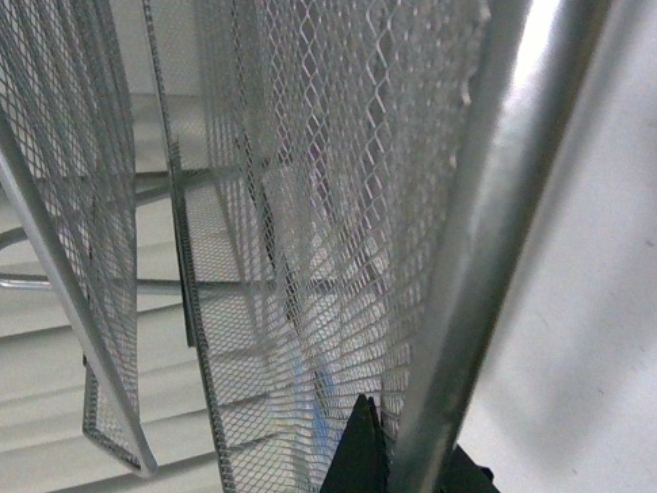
Find the depth of the spot at (18, 159). [cm] Roughly is fine.
roughly 12 cm
Does the gap between the lens and the spot at (649, 339) exceed 11 cm? True or false?
true
Is the spot at (538, 151) farther from the camera than the spot at (554, 263), or is it the other way around?
the spot at (554, 263)
Please give distance of the spot at (538, 151) from the spot at (649, 339). [cm] Roughly is fine.
roughly 12 cm
Which sits further from the lens, the spot at (598, 281) or the spot at (447, 294)?
the spot at (598, 281)
Distance, the spot at (581, 325) to the spot at (447, 294) in cm? Roughly is fine.
roughly 13 cm
